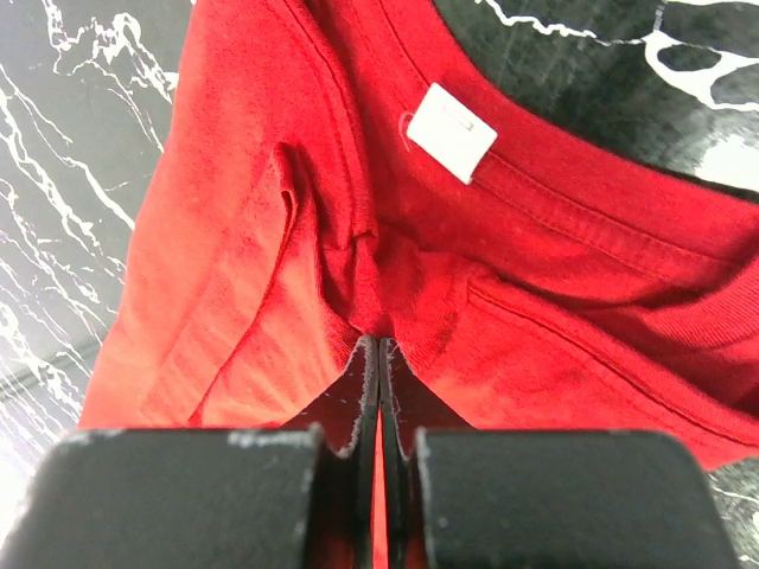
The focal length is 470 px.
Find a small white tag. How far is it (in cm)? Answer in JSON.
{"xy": [444, 127], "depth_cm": 14.6}
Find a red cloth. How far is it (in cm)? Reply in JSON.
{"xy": [573, 289], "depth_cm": 14.7}
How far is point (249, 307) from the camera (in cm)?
20.6
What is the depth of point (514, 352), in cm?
16.3
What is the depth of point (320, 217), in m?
0.173
